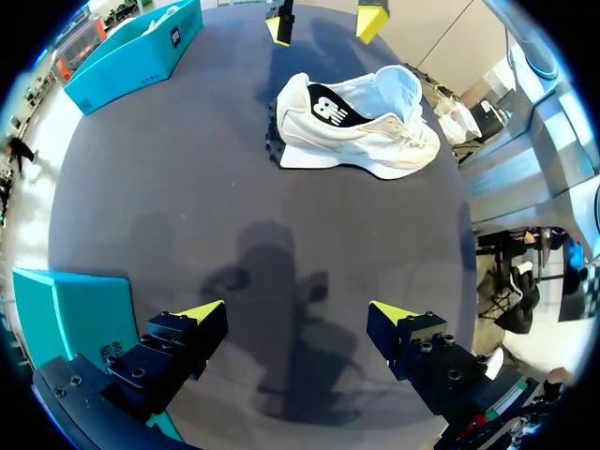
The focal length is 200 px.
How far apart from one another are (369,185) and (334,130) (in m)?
0.120

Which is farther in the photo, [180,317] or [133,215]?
[133,215]

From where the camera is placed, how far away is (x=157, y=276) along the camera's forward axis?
210 millimetres

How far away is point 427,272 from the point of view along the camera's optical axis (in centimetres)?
27.4

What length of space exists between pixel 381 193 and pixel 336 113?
0.448 ft

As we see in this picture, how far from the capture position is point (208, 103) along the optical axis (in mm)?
266

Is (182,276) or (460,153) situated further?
(460,153)

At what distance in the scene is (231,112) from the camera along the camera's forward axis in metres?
0.268

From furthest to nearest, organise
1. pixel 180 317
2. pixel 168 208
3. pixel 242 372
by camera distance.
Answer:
pixel 168 208, pixel 242 372, pixel 180 317

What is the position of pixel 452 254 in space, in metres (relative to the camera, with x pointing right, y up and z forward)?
(0.291, -0.048, 0.290)

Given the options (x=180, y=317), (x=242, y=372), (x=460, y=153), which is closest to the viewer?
(x=180, y=317)

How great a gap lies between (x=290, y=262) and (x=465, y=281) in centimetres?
36.1

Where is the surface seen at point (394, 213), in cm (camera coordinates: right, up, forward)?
(14.7, 2.4, 28.0)

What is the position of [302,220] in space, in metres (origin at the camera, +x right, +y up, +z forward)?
(0.005, 0.011, 0.255)

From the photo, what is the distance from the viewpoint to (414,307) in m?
0.260

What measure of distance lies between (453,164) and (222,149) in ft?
1.550

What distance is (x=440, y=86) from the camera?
1.597 meters

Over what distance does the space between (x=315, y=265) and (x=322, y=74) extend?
1.233 feet

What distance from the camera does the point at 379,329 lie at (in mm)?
84

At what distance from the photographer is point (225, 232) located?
0.237m

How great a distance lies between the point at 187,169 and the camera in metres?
0.242

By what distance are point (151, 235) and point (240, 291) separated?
0.147 m

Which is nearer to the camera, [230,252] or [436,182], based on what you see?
[230,252]
